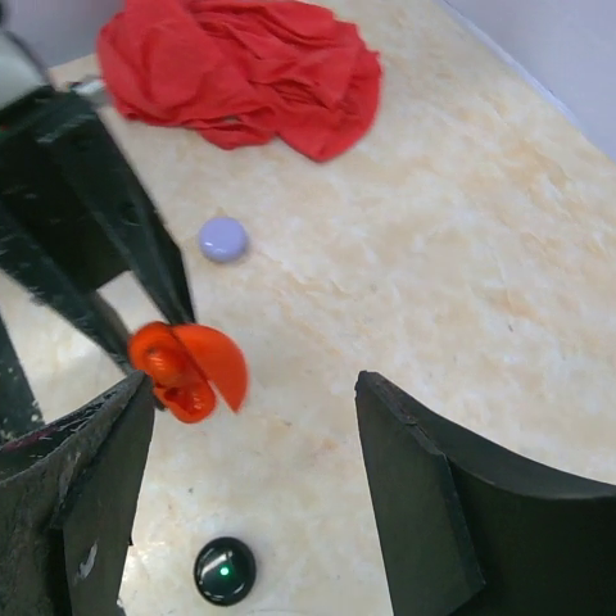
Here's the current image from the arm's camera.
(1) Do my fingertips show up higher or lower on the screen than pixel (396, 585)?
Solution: Higher
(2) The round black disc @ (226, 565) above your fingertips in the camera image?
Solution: No
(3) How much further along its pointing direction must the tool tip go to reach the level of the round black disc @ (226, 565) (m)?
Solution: Approx. 0.017 m
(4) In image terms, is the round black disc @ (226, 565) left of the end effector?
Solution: Yes
